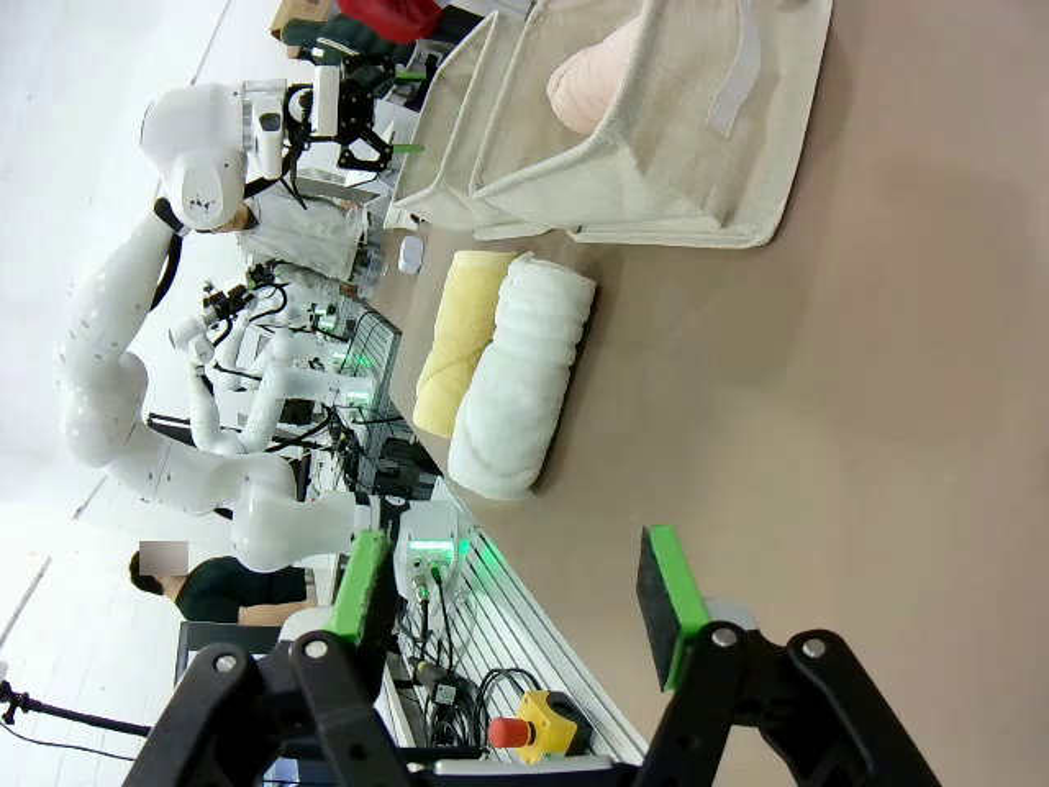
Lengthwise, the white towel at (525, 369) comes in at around 20.7 centimetres.
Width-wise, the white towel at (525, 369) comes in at 7.9 centimetres.
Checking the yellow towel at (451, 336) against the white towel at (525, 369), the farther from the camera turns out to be the yellow towel.
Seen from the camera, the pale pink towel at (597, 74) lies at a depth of 41.8 centimetres.
